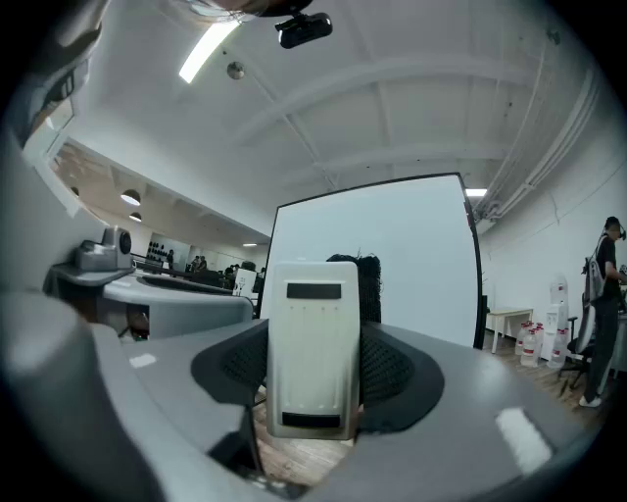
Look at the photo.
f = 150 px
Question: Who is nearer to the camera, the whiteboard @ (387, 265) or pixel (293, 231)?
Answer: the whiteboard @ (387, 265)

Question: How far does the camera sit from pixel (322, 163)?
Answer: 9.6 feet

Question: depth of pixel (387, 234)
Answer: 2.3 feet

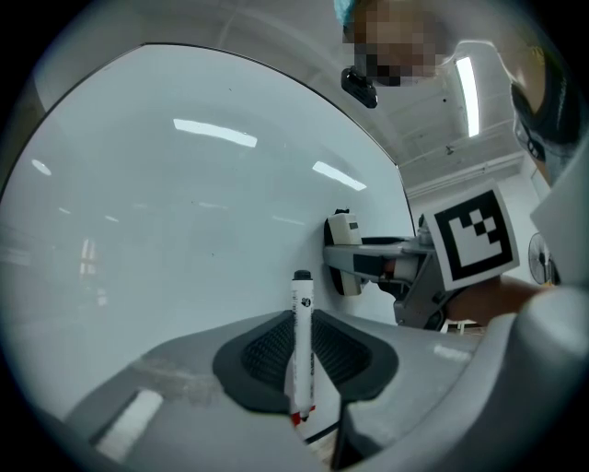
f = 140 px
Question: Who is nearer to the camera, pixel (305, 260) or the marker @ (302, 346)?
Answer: the marker @ (302, 346)

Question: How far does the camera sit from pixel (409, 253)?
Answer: 0.3 feet

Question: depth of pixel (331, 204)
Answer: 0.8 feet

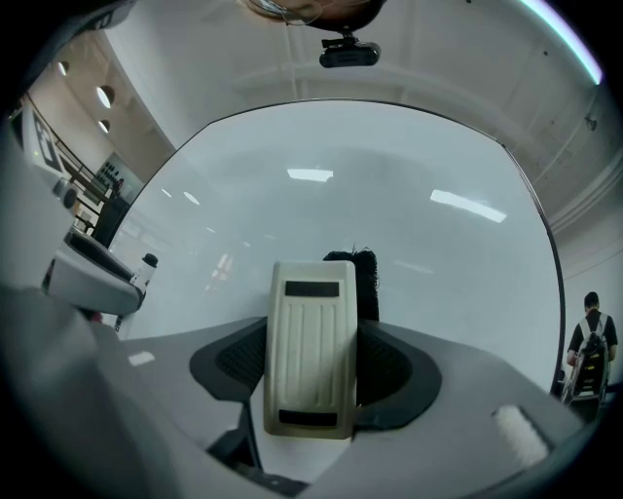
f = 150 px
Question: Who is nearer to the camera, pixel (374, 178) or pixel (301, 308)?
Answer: pixel (301, 308)

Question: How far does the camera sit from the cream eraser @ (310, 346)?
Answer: 0.2 feet

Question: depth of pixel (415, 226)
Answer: 0.5 feet

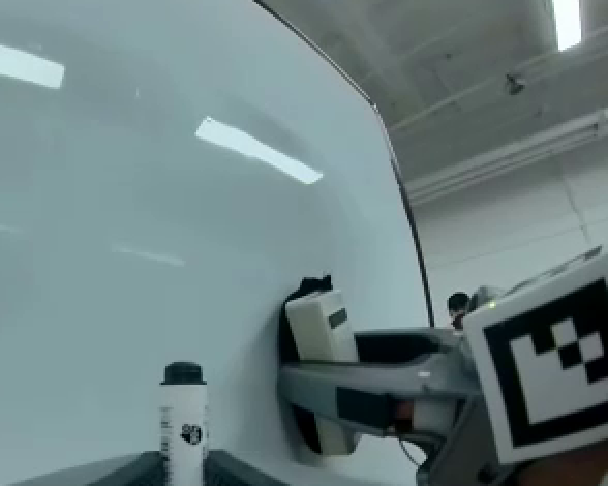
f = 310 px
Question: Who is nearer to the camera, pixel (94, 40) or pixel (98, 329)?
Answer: pixel (98, 329)

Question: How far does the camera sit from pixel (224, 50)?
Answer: 1.0 feet

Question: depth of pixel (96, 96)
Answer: 0.5 feet

